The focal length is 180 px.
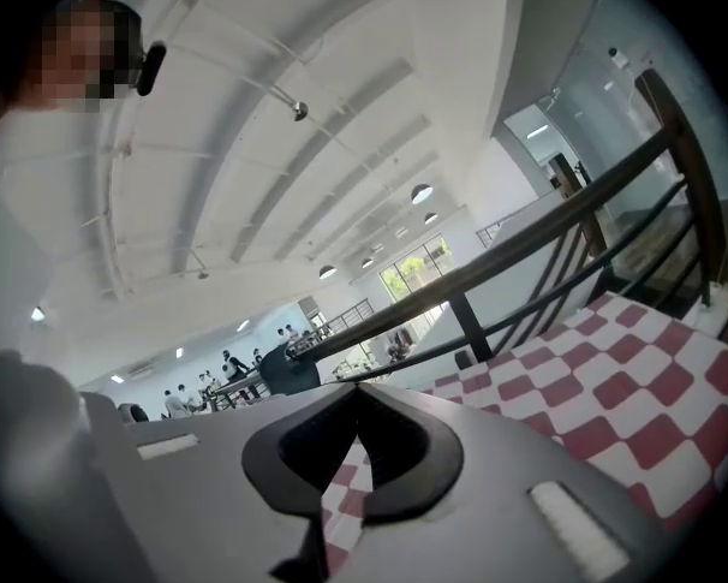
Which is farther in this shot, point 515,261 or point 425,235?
point 425,235

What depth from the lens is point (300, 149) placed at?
8.423ft

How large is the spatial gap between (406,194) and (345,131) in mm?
2716

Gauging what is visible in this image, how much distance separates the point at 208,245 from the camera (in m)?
2.933

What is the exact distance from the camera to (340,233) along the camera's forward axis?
5.279m

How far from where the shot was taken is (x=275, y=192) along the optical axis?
3.075 meters

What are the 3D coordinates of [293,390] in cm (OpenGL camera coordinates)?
(-33.2, -47.0, -77.6)

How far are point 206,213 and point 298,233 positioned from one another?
2.592m

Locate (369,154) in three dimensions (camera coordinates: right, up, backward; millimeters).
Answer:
(130, 2939, -3380)

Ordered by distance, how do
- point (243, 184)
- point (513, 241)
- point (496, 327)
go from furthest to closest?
point (243, 184), point (496, 327), point (513, 241)

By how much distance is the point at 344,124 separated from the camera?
2318mm

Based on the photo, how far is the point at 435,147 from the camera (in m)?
3.718

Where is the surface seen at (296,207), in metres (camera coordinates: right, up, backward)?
(-1.530, 1.908, -3.769)

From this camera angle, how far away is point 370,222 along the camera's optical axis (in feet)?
17.625

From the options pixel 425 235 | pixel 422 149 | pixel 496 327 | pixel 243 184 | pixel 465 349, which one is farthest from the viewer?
pixel 425 235

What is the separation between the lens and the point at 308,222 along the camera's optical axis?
4.499 m

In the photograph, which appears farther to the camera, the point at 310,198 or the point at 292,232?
the point at 292,232

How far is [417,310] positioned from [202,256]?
4321 millimetres

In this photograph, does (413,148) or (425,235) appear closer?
(413,148)

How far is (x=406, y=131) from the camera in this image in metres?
3.089

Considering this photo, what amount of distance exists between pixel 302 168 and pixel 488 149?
328.9 centimetres

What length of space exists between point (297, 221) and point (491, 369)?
190.05 inches

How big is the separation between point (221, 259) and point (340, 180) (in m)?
3.328
